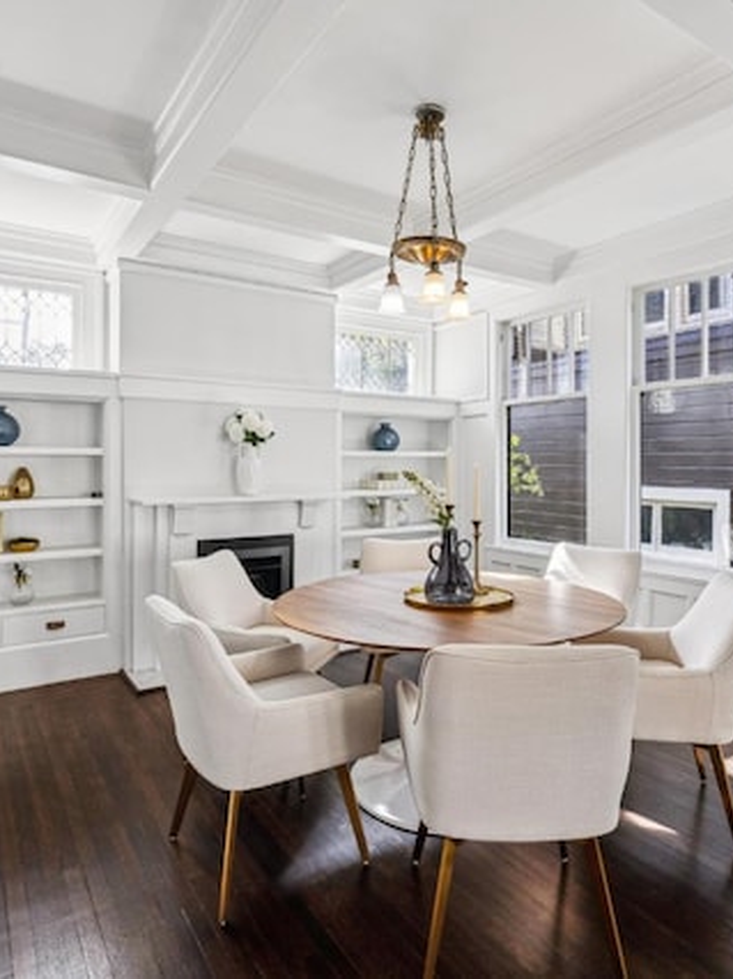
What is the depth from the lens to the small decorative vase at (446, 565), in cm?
272.7
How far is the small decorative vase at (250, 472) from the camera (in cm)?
447.7
